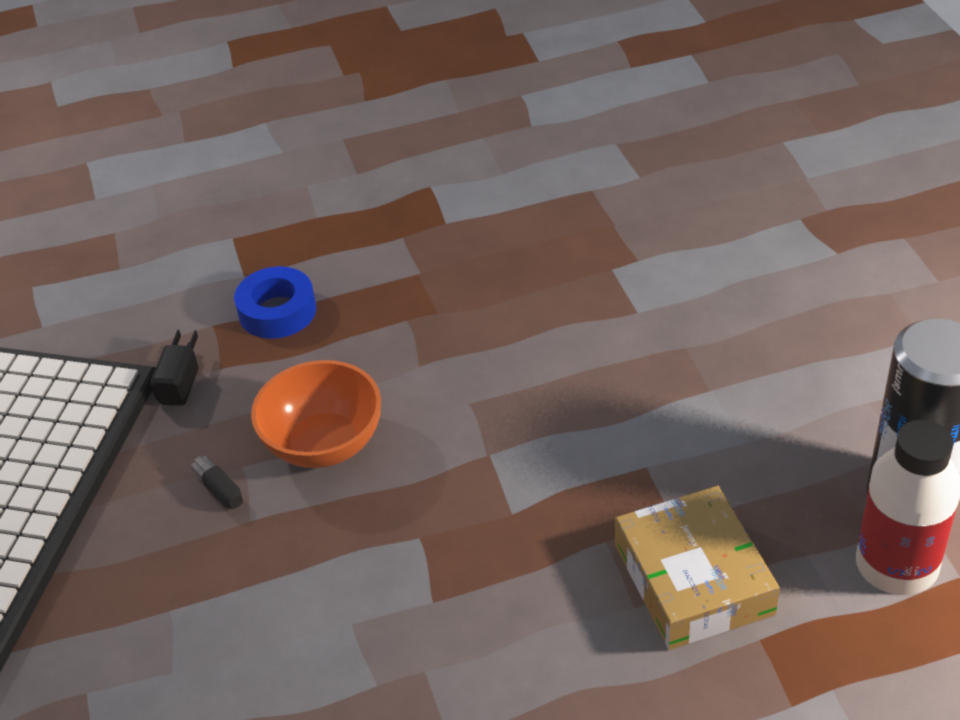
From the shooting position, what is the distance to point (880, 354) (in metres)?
0.990

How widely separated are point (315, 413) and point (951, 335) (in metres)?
0.418

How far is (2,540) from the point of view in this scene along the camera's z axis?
0.902 m

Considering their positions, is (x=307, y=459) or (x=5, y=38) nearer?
(x=307, y=459)

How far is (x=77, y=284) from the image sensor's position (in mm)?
1099

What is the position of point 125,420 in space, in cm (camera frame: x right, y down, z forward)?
(-24.1, 4.1, 97.5)

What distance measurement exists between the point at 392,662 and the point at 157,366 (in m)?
0.287

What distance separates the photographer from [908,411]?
2.677ft

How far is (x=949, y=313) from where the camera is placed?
1.014 meters

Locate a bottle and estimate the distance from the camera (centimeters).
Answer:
[909,510], 79.6 centimeters

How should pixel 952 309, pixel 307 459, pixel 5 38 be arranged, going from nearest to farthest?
pixel 307 459 → pixel 952 309 → pixel 5 38

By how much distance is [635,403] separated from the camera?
97.3 cm

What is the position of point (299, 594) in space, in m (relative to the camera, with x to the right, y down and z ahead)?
(-0.111, 0.144, 0.878)

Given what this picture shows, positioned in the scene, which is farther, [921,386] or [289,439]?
[289,439]

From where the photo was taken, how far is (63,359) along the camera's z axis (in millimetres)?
1020

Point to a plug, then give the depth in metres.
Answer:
(217, 482), 0.928 metres

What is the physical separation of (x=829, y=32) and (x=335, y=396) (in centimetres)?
59.7

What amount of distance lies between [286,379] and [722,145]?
0.428 m

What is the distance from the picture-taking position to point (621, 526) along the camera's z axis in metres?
0.863
